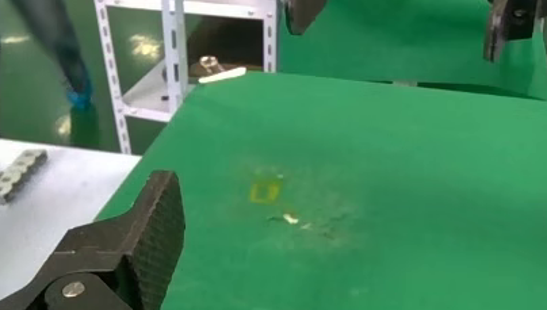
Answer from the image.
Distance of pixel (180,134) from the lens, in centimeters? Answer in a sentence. Relative to the camera, pixel (180,134) sits at a depth of 73cm.
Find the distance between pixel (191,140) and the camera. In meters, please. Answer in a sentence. Looking through the camera, pixel (191,140) is about 0.72m away.
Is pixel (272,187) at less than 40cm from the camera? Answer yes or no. no
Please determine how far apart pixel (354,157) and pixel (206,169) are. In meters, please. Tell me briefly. Straight-line distance, pixel (354,157) to pixel (206,169): 0.17m.
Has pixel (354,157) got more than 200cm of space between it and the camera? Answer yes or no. no
